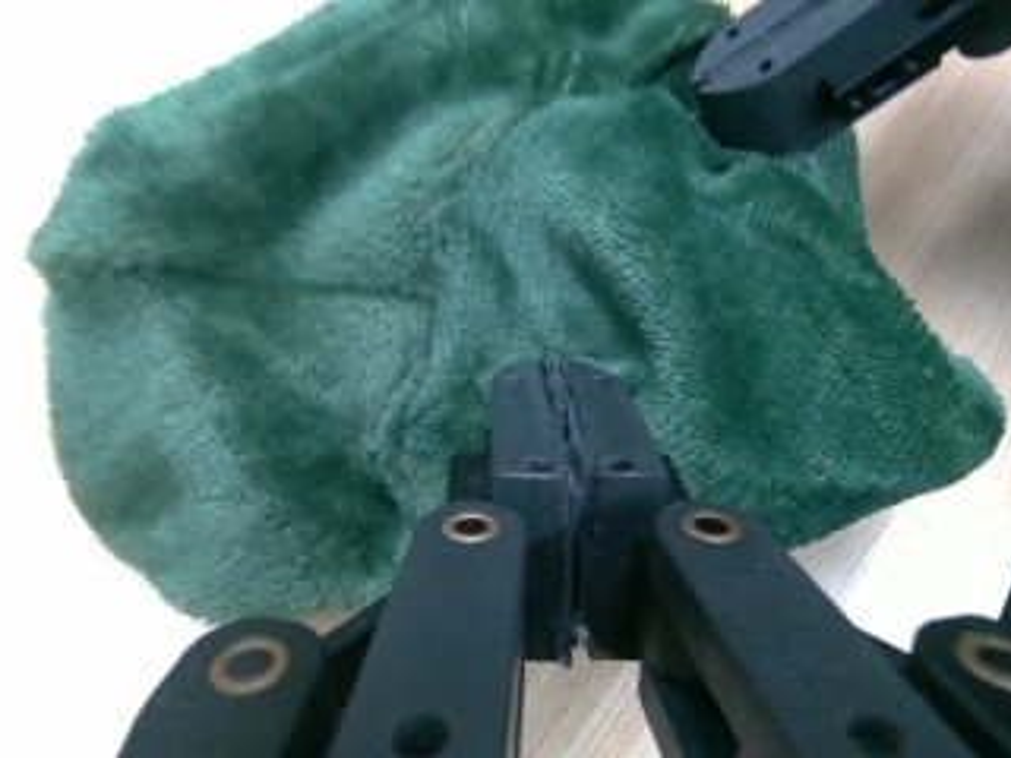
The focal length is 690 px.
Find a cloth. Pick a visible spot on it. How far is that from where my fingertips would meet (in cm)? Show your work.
Where the fingertips would meet: at (539, 424), depth: about 11.4 cm
Cloth: at (443, 285), depth: about 13.7 cm
Ahead = object depth - fingertip depth = 13.7 - 11.4 = 2.3 cm
Right of the fingertips: about -1.7 cm
Down from the fingertips: about -2.6 cm
Straight-line distance = sqrt(ahead^2 + right^2 + down^2) = sqrt(2.3^2 + (-1.7)^2 + (-2.6)^2) = 3.9 cm
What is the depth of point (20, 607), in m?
0.14
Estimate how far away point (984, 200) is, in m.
0.22
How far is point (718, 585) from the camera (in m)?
0.06
